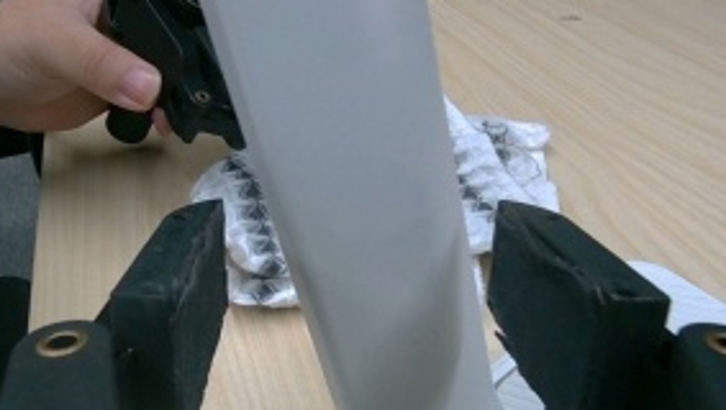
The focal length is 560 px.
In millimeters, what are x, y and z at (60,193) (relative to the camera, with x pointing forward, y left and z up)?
(283, 162, 6)

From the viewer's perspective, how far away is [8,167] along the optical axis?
1.378m

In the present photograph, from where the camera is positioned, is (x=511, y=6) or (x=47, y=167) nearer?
(x=47, y=167)

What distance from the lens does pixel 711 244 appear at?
250 mm

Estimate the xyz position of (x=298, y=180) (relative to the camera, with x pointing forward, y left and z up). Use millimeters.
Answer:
(78, 9, 3)

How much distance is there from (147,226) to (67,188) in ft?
0.208

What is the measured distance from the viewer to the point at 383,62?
7.7 cm

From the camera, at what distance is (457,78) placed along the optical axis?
1.204 feet

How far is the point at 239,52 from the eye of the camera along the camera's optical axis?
0.232 feet

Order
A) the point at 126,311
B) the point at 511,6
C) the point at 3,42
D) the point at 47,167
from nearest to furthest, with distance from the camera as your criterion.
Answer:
the point at 126,311 → the point at 3,42 → the point at 47,167 → the point at 511,6

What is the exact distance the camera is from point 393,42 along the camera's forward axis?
0.078m

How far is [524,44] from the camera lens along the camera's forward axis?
0.403 m

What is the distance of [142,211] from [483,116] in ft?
0.647

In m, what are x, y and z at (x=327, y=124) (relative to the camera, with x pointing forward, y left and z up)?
(0.076, 0.005, 0.011)

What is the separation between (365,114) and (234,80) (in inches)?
0.73

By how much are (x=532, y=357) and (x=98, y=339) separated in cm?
5.9

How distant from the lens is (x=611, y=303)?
0.068m

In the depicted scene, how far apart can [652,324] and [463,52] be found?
34.9 centimetres

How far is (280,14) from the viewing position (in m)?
0.071

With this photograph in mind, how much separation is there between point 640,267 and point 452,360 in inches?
6.08

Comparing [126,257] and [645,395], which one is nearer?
[645,395]

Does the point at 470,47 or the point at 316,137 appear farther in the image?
the point at 470,47

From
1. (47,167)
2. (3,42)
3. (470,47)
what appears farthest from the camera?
(470,47)
